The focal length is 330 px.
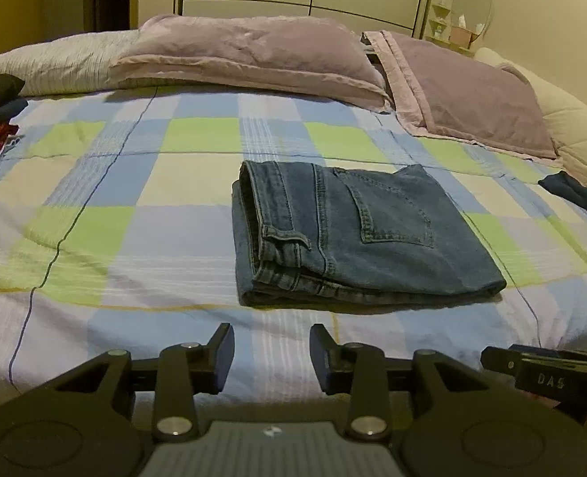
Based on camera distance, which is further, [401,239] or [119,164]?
[119,164]

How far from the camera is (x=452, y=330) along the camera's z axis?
313mm

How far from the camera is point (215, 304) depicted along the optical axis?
11.69 inches

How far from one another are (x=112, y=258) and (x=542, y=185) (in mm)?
975

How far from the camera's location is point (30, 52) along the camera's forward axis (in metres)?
0.657

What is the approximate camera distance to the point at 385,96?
2.727ft

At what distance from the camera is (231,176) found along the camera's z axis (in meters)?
0.486

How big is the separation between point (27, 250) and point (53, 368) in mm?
175

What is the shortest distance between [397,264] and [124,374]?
0.319 meters

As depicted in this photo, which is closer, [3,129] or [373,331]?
[373,331]

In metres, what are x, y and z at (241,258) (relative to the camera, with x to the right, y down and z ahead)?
(-0.054, 0.020, 0.340)

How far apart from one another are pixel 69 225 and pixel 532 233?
29.47 inches

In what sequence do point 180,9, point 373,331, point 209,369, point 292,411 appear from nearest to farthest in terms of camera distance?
point 209,369 < point 292,411 < point 373,331 < point 180,9

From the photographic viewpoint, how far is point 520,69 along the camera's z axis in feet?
3.490

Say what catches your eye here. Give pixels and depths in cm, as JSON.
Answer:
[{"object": "checked bedspread", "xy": [100, 233], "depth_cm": 34.4}, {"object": "folded jeans", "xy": [359, 229], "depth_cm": 35.6}]

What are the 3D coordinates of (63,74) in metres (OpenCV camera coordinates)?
(-0.618, -0.464, 0.667)

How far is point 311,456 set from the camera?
5.1 centimetres

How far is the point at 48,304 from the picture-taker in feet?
0.819
